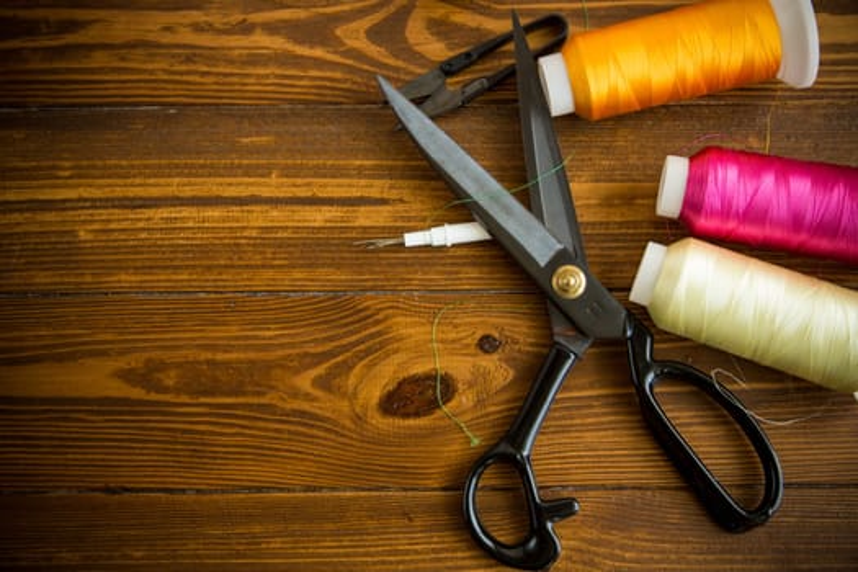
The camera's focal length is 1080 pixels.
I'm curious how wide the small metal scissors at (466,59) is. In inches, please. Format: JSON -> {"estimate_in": 0.8}
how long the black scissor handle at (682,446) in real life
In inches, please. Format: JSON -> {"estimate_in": 4.3}
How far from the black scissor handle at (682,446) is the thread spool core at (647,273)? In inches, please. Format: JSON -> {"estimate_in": 3.1}
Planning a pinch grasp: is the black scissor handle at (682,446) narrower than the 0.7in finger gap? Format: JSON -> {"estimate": false}
